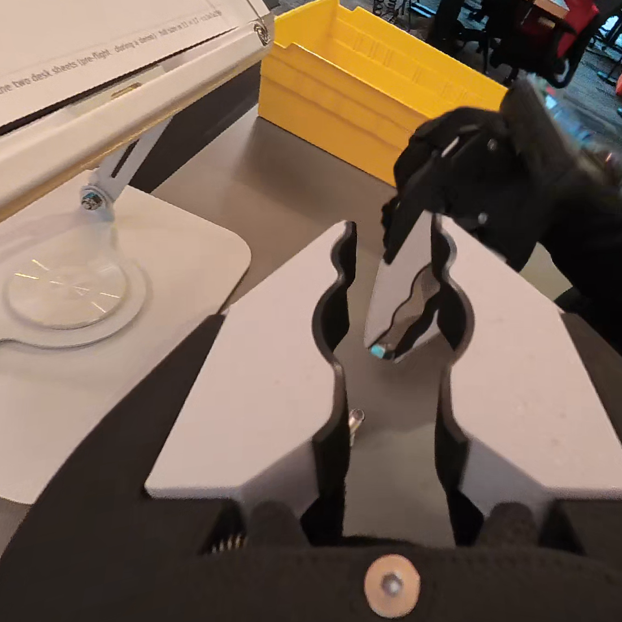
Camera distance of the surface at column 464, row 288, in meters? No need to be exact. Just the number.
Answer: 0.10
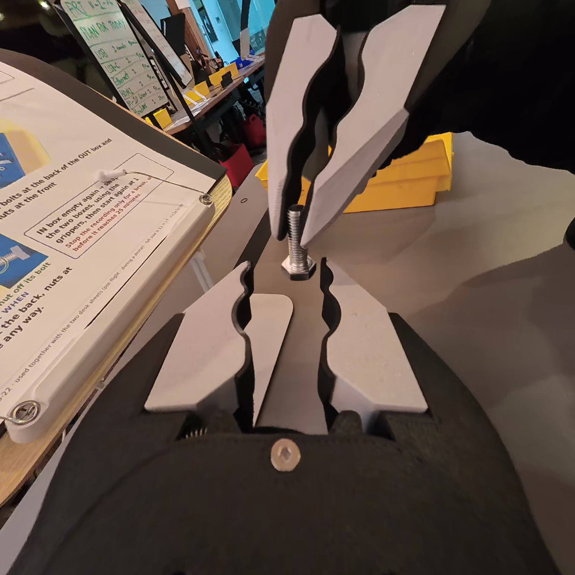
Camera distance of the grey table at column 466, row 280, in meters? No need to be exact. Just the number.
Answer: 0.27
